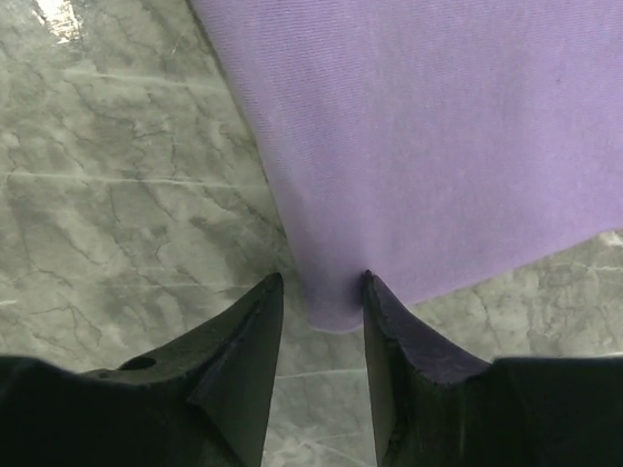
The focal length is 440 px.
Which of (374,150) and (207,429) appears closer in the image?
(207,429)

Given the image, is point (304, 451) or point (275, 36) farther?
point (304, 451)

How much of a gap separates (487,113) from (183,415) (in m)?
0.12

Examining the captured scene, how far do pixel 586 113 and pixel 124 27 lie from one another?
143mm

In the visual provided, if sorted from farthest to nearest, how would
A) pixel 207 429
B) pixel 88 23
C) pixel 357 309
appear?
1. pixel 357 309
2. pixel 88 23
3. pixel 207 429

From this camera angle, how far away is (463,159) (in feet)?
0.46

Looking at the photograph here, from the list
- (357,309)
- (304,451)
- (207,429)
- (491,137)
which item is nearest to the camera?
(207,429)

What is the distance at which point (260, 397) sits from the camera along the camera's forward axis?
11.5 centimetres

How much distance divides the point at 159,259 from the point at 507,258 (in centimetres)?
12.3

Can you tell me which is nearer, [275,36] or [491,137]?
[275,36]

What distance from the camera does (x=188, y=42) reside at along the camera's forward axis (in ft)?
0.39

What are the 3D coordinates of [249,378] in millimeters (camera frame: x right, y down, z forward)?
(-14, 34, 102)

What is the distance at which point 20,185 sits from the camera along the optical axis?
0.13 meters

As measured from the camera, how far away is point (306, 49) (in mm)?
119

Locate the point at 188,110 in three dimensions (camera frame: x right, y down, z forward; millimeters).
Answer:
(-35, -35, 127)

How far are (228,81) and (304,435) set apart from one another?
140mm

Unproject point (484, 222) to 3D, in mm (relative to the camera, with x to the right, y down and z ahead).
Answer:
(61, -4, 150)

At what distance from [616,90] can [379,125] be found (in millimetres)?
81

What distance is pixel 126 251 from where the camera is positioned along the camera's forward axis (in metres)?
0.14

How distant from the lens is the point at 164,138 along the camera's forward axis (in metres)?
0.13

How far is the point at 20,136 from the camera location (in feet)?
0.40

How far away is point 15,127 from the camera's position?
122mm

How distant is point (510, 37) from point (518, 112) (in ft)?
0.08
